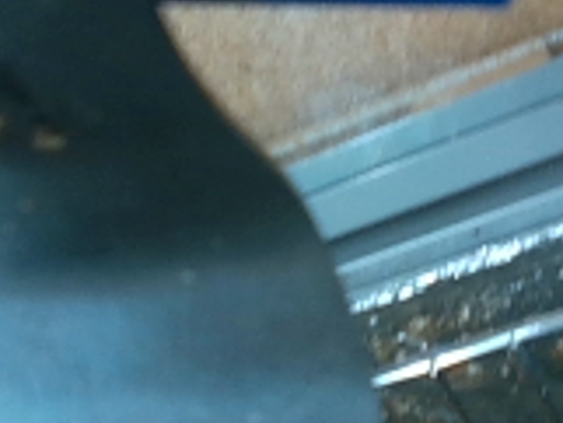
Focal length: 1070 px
Q1. I wonder if the spot at [543, 110] is further away from the camera than the spot at [278, 138]. Return a boolean.
A1. false

Q2. I wonder if the spot at [316, 50] is further away from the camera than the spot at [547, 267]. Return a boolean.
A2. true

Q3. I wonder if the spot at [326, 47] is further away from the camera than the spot at [410, 232]. Return a boolean.
A3. true

